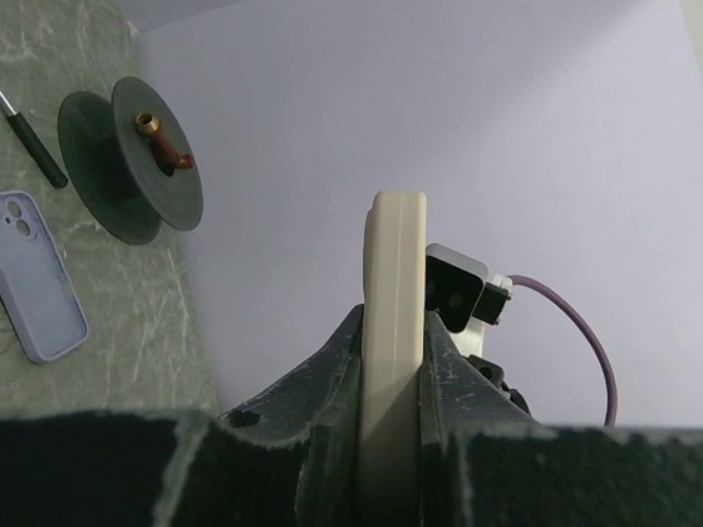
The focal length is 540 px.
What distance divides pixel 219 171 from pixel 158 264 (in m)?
0.21

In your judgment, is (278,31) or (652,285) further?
(278,31)

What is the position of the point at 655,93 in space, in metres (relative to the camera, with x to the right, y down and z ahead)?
(0.496, -0.278, 0.822)

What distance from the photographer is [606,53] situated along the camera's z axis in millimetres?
832

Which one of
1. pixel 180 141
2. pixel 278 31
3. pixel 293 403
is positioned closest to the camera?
pixel 293 403

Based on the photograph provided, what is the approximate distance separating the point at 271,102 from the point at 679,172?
2.213ft

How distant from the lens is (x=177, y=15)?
92.7cm

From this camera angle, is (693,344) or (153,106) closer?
(153,106)

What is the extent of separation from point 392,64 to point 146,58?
41.1 cm

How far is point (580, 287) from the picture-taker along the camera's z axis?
0.82m

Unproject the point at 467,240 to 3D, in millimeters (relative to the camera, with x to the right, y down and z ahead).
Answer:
(186, -37, 849)

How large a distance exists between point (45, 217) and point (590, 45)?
0.80 metres

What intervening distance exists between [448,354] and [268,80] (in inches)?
34.38

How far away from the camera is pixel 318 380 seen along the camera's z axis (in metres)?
0.09

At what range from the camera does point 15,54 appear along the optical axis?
0.60 metres

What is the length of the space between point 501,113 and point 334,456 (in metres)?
0.86

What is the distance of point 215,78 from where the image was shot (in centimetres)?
91.9

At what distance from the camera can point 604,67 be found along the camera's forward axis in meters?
0.83

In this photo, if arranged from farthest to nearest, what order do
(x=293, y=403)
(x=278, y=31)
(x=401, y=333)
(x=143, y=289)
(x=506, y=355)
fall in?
(x=278, y=31) → (x=506, y=355) → (x=143, y=289) → (x=401, y=333) → (x=293, y=403)

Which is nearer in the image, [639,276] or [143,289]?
[143,289]

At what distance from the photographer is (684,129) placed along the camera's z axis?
815 mm

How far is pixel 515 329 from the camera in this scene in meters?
0.84

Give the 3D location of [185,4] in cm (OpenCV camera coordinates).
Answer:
(-26.6, -41.9, 90.4)
